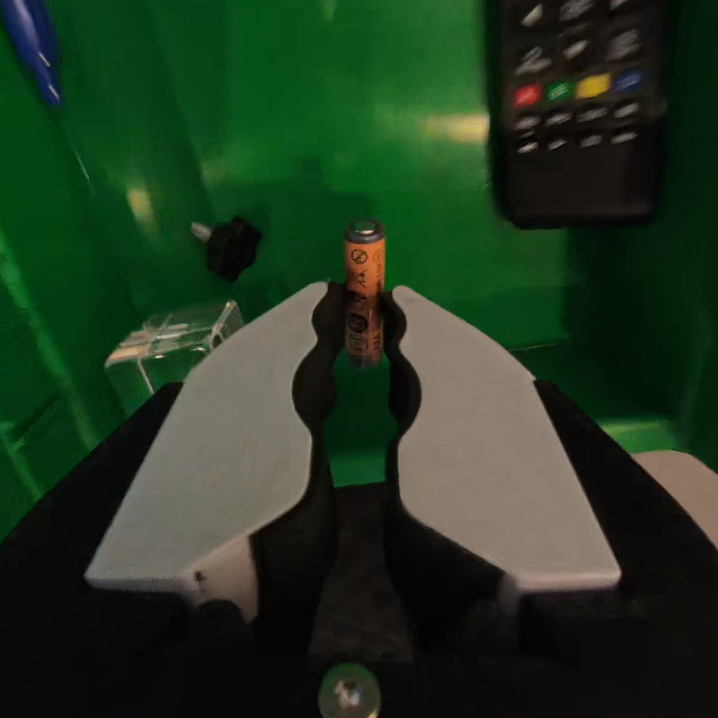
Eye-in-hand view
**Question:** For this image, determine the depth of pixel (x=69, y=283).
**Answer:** 0.174 meters

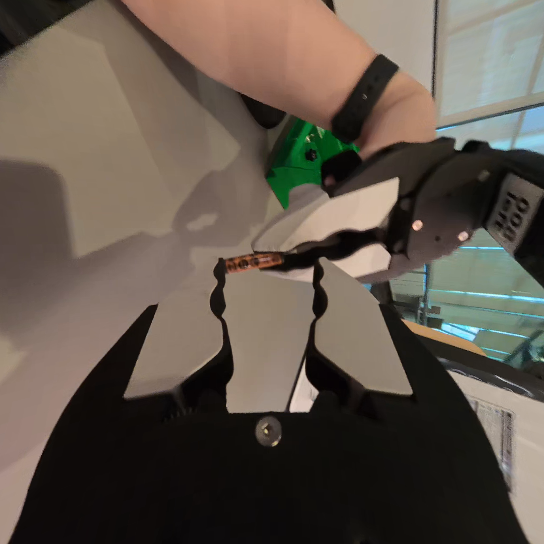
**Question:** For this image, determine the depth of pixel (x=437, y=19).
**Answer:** 1.819 meters

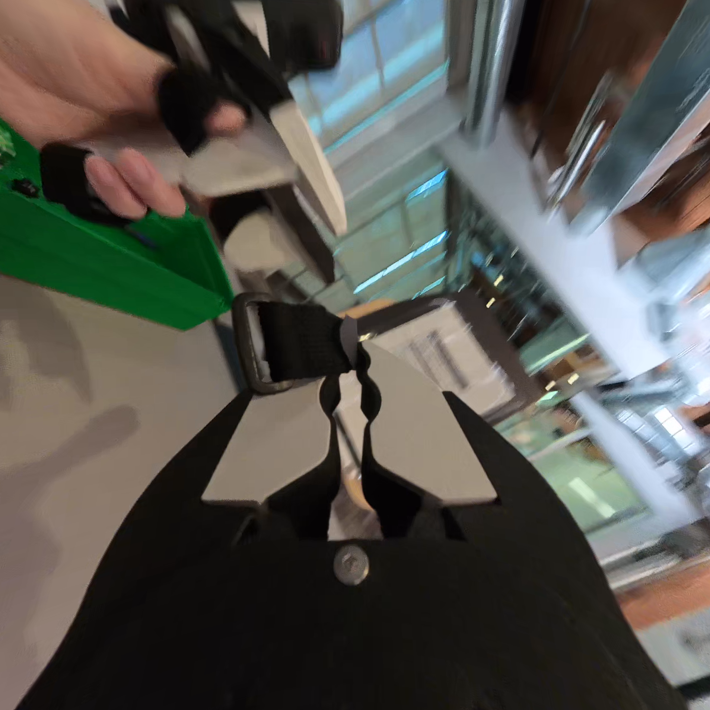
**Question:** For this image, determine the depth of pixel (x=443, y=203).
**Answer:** 4.796 meters

